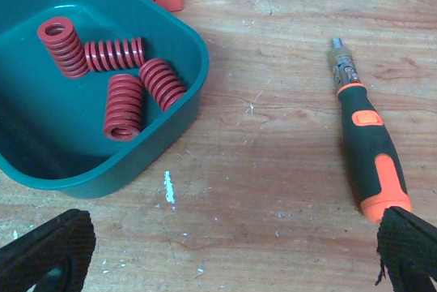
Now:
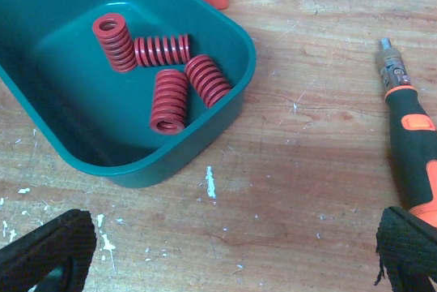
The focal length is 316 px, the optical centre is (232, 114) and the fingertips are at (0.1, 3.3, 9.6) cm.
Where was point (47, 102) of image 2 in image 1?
out of view
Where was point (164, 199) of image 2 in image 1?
[121, 208]
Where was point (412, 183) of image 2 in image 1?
[363, 177]
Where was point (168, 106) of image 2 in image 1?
[122, 112]
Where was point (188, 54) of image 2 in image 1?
[142, 58]
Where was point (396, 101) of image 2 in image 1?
[347, 98]
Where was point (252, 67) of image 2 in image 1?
[205, 70]
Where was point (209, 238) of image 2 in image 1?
[168, 245]
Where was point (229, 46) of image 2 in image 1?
[183, 49]
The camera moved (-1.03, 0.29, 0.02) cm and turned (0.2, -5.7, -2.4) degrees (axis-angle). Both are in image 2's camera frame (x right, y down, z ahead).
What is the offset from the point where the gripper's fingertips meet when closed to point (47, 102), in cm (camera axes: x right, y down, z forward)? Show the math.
Match in image 1: out of view, so can't triangulate
Depth ~ 29.4 cm
Right of the camera ~ -17.5 cm
Down from the camera ~ -1.1 cm
From the fingertips = (right, down, depth) - fingertips = (-17.5, -1.1, 29.4) - (0.1, 3.3, 9.6) = (-17.6, -4.4, 19.8) cm
Between the fingers? no
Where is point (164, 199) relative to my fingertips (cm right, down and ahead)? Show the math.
Match in image 1: (121, 208)
Lens distortion: small
Corrected for the turn = (121, 208) rotated by (-0.2, 5.7, 2.4) degrees = (151, 202)
Disparity in x = 151 - 164 = -13 px
Pixels from centre = 151 - 232 = -81 px
Depth = (focal length * move right - pixels from centre * move ahead) / disparity = (316 * (-1.03) - (-81) * 0.02) / (-13) = (-325.48 - (-1.62)) / (-13) = -323.86 / (-13) = 24.9 cm
Right of the camera = (x - centre x) * depth / focal length = (164 - 232) * 24.9 / 316 = -5.4 cm
Down from the camera = (y - centre y) * depth / focal length = (199 - 114) * 24.9 / 316 = 6.7 cm
From the fingertips = (right, down, depth) - fingertips = (-5.4, 6.7, 24.9) - (0.1, 3.3, 9.6) = (-5.5, 3.4, 15.3) cm
Between the fingers? no
